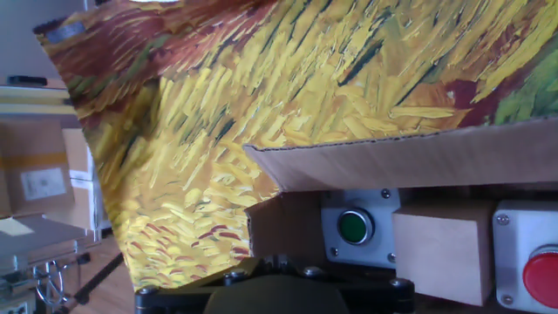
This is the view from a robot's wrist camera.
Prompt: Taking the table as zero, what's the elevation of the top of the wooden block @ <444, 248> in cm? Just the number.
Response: 10.3

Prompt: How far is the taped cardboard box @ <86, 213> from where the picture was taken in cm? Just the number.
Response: 154.9

